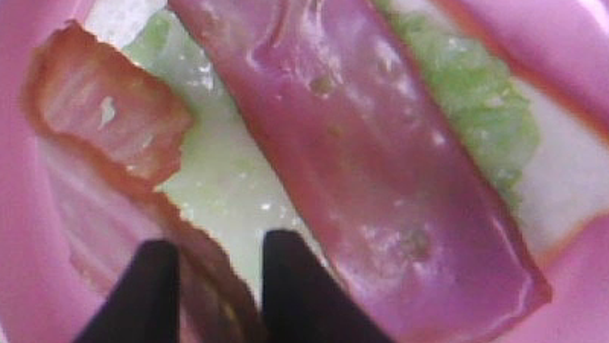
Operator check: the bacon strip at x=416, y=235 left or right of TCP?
Right.

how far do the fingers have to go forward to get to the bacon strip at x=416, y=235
1.9 inches.

